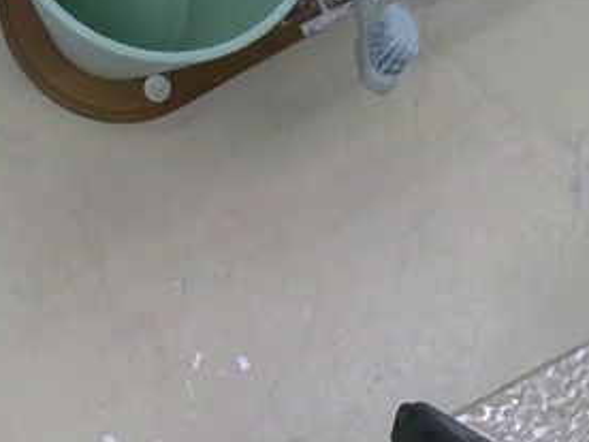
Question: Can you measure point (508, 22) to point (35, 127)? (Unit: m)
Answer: 0.231 m

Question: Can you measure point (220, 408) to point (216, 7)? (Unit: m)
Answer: 0.182 m

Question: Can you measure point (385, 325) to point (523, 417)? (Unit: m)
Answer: 0.090 m

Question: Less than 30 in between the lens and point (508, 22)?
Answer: yes

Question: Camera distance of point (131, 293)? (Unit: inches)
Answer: 14.5 in

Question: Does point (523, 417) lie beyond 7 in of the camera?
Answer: yes

